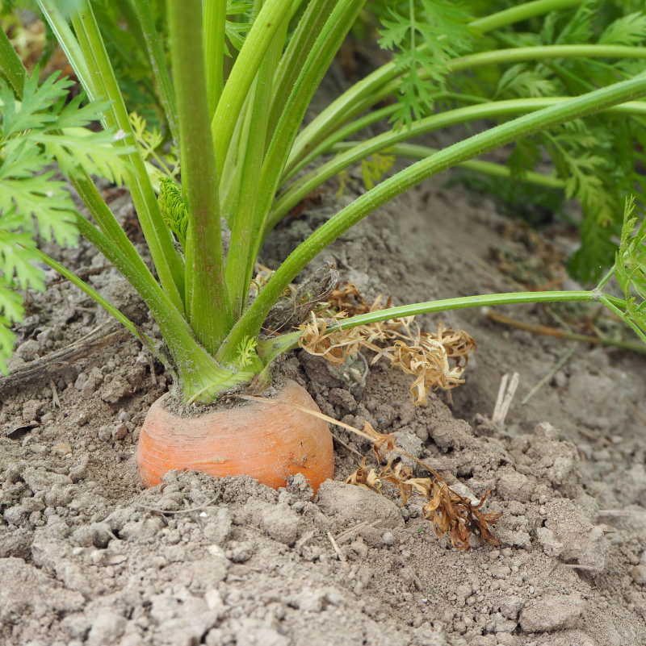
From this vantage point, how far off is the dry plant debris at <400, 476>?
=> Around 22.3 centimeters.
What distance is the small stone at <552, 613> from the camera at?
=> The camera is 20.5 centimeters from the small stone at <552, 613>.
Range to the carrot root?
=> Roughly 21.8 centimeters.
